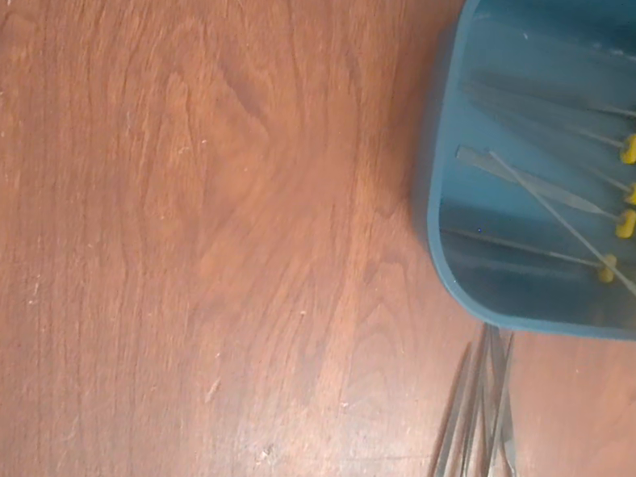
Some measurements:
Tell me the distance from the viewpoint to the surface at <164, 261>.
0.289 m, roughly.
Where along the depth axis is the surface at <43, 411>, counting from the camera?
0.293 m.
Taking depth into account, what's the distance between the surface at <164, 261> and the surface at <43, 411>?
Best guess: 0.083 m.
Along the viewing direction, how far away is the surface at <353, 374>?
Approximately 0.309 m.
Measure the surface at <353, 374> to the surface at <240, 5>, straight line.
Looks like 0.190 m.
Find the depth of the surface at <294, 406>.
0.308 m, roughly.
